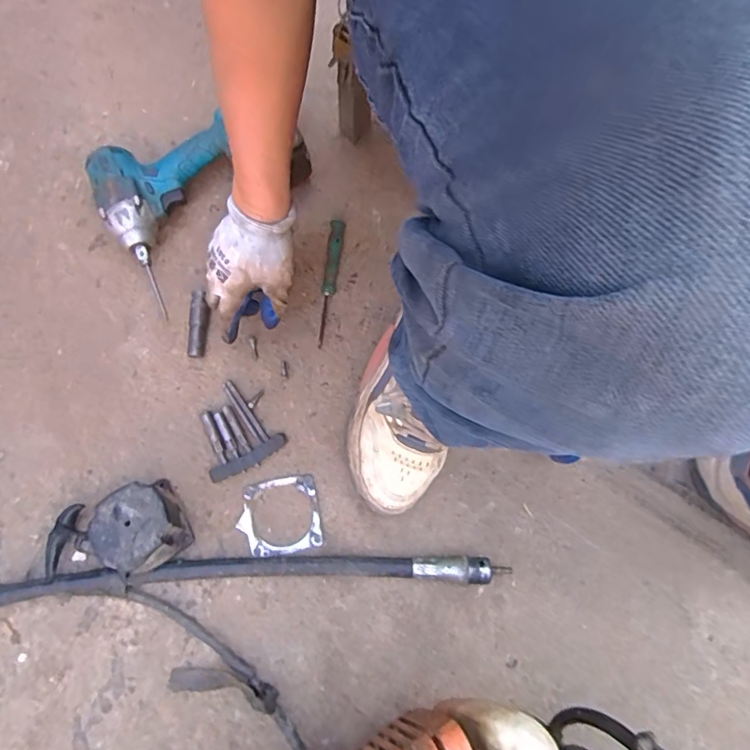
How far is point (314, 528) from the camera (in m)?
0.576
